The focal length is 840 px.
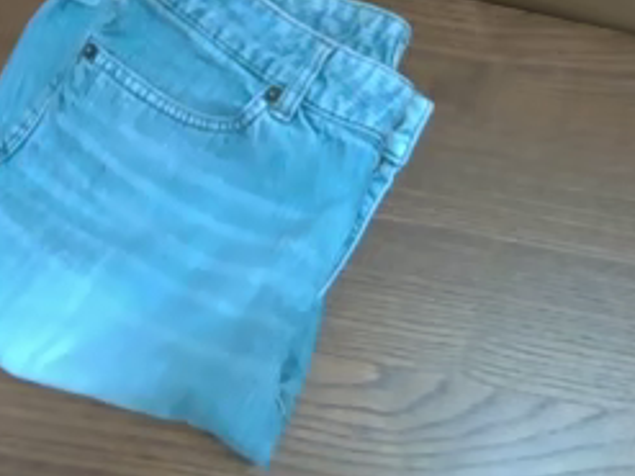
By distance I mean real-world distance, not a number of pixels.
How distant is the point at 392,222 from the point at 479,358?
9.7 centimetres

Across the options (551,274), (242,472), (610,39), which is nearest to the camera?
(242,472)

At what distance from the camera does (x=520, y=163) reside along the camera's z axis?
0.516 meters

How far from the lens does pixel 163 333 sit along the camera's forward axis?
44.5 cm

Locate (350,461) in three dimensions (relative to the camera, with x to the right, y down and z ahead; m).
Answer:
(0.020, 0.123, 0.461)

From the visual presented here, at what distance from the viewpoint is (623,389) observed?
0.468 m

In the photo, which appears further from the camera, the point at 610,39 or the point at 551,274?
the point at 610,39

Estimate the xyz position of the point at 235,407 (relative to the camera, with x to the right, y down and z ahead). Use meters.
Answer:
(-0.039, 0.084, 0.424)

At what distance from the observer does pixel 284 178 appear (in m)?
0.471

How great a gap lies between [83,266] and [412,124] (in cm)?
19.5

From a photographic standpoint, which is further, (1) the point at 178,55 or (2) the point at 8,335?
(1) the point at 178,55

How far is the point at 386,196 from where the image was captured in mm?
510

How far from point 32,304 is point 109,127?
105 mm

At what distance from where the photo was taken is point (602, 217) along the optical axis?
0.503m

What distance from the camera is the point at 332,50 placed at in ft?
1.544

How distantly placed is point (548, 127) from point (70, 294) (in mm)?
301

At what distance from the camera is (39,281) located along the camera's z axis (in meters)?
0.463

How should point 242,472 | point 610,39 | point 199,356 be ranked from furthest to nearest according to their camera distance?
point 610,39, point 242,472, point 199,356

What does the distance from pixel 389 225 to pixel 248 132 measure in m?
0.099

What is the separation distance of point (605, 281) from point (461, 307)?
0.090 m

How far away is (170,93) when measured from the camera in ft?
1.609

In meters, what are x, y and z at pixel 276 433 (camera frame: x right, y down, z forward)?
(-0.019, 0.099, 0.430)

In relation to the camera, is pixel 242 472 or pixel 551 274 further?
pixel 551 274
